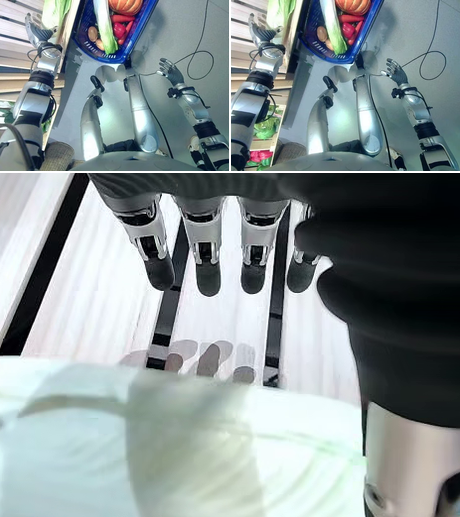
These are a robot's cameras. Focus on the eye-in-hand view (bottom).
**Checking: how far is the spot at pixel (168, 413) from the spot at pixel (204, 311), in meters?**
0.09 m.

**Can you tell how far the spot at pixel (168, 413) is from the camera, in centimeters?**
15 cm.

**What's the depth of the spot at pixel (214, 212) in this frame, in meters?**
0.13 m.

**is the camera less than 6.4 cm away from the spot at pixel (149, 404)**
No.

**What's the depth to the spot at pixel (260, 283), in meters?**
0.16 m.

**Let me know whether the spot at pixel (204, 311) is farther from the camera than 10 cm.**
Yes.

